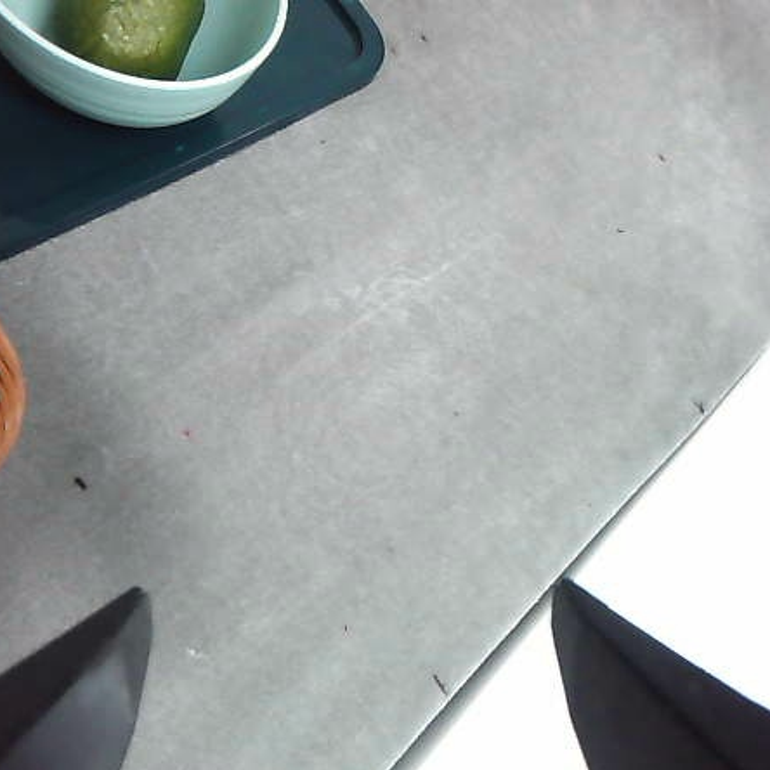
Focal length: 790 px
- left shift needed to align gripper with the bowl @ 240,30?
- yes
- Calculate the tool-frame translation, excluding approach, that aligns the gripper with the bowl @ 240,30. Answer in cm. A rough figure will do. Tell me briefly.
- You'd move 5 centimeters to the left and 11 centimeters up.
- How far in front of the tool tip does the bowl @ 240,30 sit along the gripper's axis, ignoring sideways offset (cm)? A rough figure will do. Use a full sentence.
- Along the gripper's pointing direction, the bowl @ 240,30 lies ahead of the fingertips by 26 centimeters.
